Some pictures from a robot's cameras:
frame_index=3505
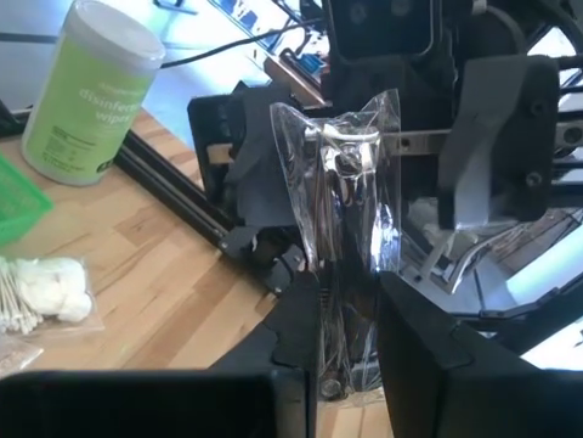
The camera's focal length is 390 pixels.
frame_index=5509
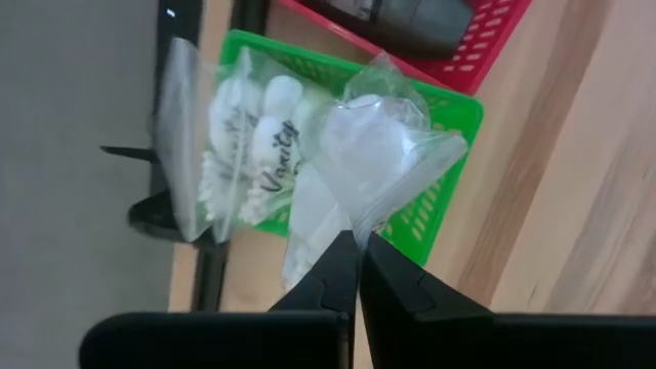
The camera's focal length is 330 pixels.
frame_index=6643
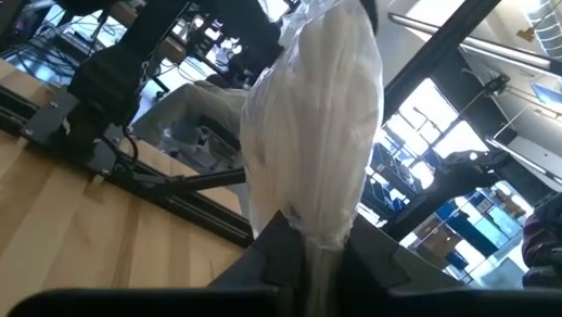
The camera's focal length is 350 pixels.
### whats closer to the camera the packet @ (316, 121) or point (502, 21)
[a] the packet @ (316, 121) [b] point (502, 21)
a

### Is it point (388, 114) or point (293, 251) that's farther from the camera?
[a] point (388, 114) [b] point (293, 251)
a

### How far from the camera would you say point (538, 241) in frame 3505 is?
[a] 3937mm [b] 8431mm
a

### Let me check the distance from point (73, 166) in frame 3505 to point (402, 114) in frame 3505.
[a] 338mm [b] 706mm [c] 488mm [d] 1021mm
c

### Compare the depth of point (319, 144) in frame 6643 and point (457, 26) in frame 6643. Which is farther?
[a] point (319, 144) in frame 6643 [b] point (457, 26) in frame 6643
b

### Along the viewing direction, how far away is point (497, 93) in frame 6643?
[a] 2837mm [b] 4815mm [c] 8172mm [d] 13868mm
b

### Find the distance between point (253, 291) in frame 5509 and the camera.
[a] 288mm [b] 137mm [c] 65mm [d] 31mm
a

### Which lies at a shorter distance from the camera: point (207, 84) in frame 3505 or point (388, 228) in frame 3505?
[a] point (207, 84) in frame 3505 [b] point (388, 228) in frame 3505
b

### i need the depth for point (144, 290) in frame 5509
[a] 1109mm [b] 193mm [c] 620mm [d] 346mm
a

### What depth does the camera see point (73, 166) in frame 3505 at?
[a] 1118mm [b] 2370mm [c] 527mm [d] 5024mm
c

